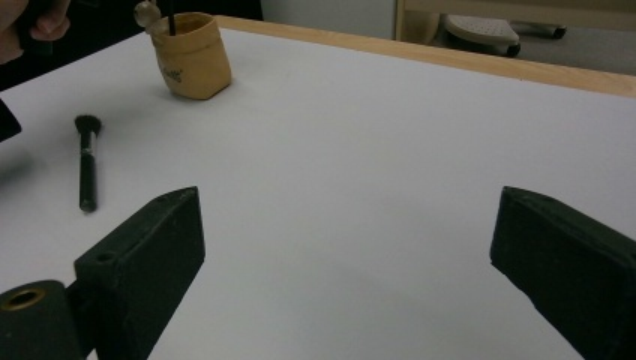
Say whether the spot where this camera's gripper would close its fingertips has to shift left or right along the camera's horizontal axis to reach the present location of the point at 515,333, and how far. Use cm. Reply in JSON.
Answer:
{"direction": "right", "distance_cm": 9.7}

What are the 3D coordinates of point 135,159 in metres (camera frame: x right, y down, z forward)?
(-0.177, -0.019, 0.316)

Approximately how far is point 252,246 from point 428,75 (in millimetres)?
285

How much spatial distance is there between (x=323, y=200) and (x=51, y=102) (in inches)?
15.91

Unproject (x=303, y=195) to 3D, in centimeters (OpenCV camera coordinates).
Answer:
(-1.1, 1.3, 26.1)

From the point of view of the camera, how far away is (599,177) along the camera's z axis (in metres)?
0.245

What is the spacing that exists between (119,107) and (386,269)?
371mm

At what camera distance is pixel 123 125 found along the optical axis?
0.364 m

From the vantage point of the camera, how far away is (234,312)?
0.197 meters

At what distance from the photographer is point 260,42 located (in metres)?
0.501

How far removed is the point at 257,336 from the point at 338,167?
148 mm

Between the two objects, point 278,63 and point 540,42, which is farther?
point 540,42

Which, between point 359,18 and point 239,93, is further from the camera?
point 359,18

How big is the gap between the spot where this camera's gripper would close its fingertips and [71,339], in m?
0.080

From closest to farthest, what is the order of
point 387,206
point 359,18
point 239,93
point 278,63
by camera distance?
point 387,206, point 239,93, point 278,63, point 359,18

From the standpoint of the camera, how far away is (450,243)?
0.217 m

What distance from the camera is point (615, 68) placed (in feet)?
4.819

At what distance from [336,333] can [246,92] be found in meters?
0.299

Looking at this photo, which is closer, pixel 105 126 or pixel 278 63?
pixel 105 126

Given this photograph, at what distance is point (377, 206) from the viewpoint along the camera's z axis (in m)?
0.246

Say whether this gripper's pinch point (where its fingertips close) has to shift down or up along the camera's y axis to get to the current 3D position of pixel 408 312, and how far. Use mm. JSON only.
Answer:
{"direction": "down", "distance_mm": 70}

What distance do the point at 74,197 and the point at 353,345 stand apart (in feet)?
0.884

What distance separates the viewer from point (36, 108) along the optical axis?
413 millimetres

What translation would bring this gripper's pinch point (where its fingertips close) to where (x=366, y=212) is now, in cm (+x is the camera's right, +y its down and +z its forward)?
(2.8, 1.8, 13.1)

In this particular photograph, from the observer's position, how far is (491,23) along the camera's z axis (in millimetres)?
1659

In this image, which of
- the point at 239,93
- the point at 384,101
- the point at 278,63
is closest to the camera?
the point at 384,101

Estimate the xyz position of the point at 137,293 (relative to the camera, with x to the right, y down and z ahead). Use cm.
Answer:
(-3.5, 2.2, 6.3)
